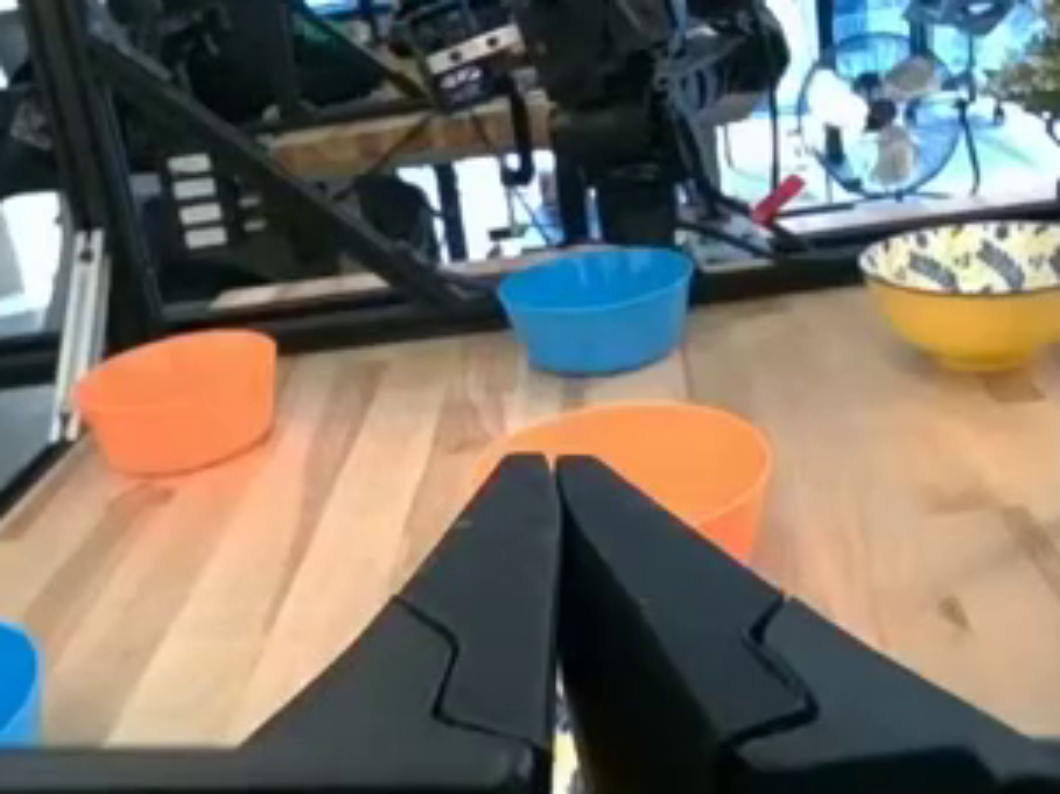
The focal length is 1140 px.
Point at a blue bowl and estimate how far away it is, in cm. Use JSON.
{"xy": [617, 327], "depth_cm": 64.7}
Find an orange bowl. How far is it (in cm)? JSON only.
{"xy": [148, 421], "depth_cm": 61.4}
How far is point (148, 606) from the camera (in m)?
0.50
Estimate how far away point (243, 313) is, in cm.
84.1
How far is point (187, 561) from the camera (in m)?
0.53
